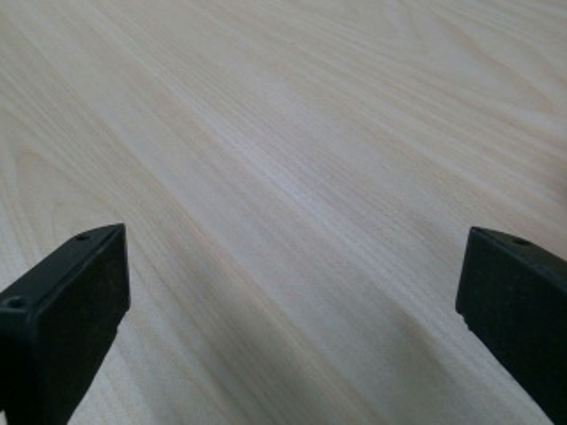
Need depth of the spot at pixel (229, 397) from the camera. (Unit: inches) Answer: 4.4 inches
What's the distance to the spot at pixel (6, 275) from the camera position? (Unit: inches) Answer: 5.3 inches
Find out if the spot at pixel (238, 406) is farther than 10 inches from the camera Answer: No
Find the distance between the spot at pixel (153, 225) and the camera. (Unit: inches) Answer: 5.6 inches
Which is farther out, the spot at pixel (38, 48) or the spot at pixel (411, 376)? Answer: The spot at pixel (38, 48)
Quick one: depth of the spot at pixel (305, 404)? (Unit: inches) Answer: 4.4 inches
